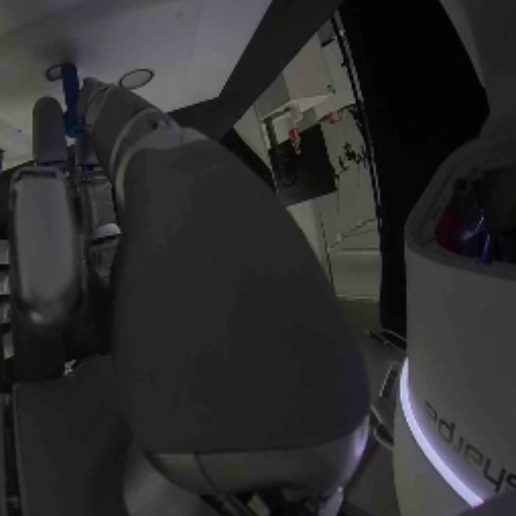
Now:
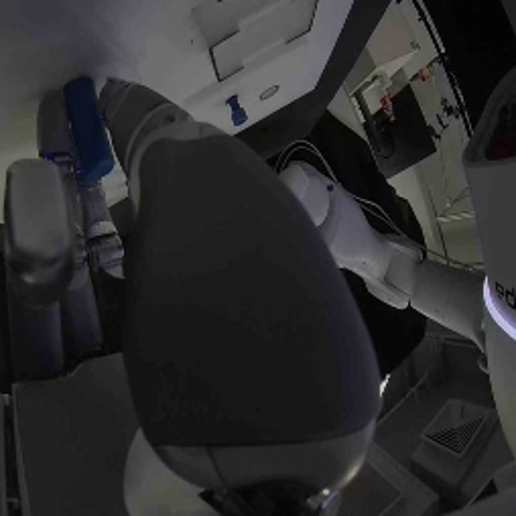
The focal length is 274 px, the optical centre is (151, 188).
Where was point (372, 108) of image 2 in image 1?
[280, 138]
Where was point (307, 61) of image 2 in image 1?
[207, 48]
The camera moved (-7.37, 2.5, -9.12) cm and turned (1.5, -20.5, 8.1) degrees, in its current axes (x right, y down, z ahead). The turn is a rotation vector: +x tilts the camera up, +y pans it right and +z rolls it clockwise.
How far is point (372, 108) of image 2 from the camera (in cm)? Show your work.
Same point in image 1: (280, 138)
Lens distortion: too large to triangulate
Estimated depth ~ 125.7 cm
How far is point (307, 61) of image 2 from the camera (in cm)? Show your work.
Same point in image 1: (207, 48)
Lens distortion: too large to triangulate
Estimated depth ~ 23.4 cm
